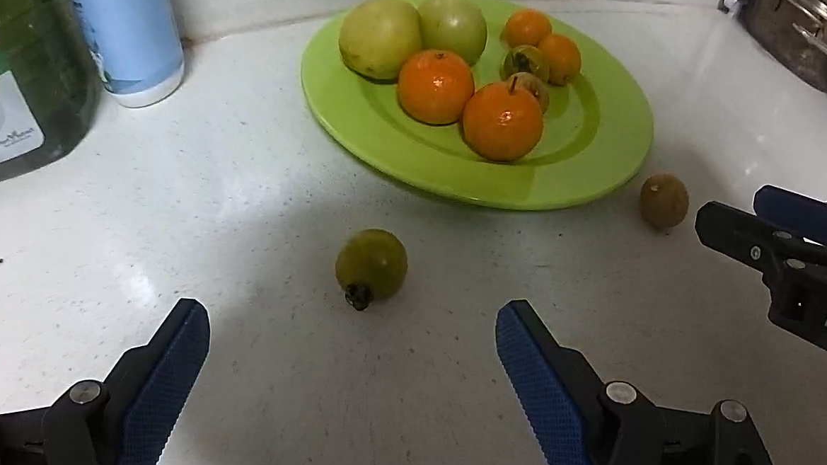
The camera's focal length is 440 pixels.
Looking at the small green fruit located at (372, 266), how wide is it?
Answer:
2.8 cm
Depth of the small green fruit located at (372, 266) from the viewer?
Answer:
15.6 cm
Can you tell how far the brown round fruit located at (663, 200) is from the camera?
Answer:
17.9 cm
Tell me how far it is between the green plate located at (605, 161) and the small green fruit located at (372, 266).
Answer:
14.1 cm
